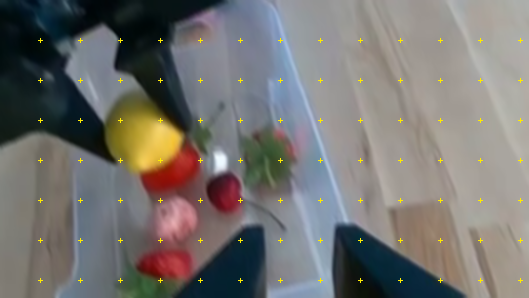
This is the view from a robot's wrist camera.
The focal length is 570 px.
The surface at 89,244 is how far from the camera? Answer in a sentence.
The depth is 0.36 meters.

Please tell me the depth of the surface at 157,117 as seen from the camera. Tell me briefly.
Around 0.30 meters.

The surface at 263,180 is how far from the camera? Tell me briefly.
Estimated at 0.38 meters.

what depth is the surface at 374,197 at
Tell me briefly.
Somewhere near 0.37 meters.

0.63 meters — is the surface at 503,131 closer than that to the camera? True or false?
True.

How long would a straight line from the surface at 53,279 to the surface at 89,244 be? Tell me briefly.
Approximately 0.03 meters.

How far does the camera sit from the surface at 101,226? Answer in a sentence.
The surface at 101,226 sits about 0.37 meters away.

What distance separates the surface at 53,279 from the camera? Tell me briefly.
0.35 meters from the camera.

